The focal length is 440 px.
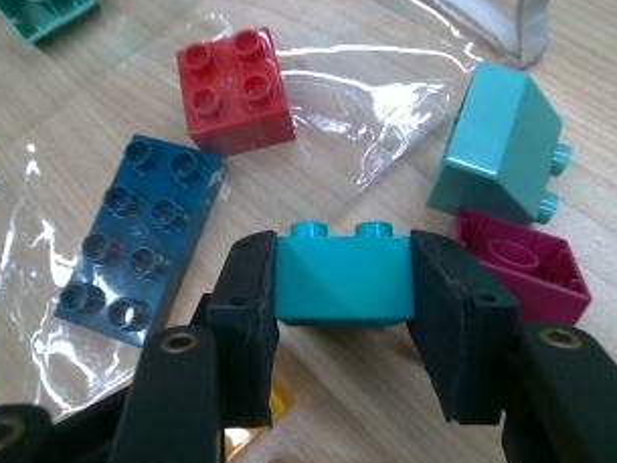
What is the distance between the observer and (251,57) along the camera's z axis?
13.5 centimetres

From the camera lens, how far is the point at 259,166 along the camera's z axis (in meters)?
0.147

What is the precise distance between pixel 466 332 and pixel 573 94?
0.114 m

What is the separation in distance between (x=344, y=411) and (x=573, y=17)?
0.499 ft

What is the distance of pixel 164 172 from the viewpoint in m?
0.139

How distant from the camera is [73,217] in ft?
0.490

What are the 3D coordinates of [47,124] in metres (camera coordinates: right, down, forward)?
(-0.097, -0.040, 0.161)

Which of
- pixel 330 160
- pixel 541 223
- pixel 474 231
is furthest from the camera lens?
pixel 330 160

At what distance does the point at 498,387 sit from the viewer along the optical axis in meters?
0.072

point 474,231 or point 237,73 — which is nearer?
point 474,231

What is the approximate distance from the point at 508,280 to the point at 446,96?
8.5 centimetres

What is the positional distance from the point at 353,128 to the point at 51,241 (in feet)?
0.358

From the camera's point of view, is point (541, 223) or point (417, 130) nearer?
point (541, 223)

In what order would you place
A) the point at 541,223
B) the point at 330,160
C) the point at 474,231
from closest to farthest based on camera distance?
the point at 474,231
the point at 541,223
the point at 330,160

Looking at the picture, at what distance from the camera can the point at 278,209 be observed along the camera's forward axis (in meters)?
0.143

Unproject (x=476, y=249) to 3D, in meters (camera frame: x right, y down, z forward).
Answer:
(0.038, 0.004, 0.100)

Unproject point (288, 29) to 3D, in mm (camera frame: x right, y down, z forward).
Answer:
(-7, -75, 162)

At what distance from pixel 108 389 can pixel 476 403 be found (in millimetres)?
108

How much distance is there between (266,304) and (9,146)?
0.459ft

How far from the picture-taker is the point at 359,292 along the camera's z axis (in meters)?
0.087

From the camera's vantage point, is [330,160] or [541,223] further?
[330,160]

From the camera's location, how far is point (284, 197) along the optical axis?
0.144 metres

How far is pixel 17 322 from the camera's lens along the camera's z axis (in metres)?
0.141
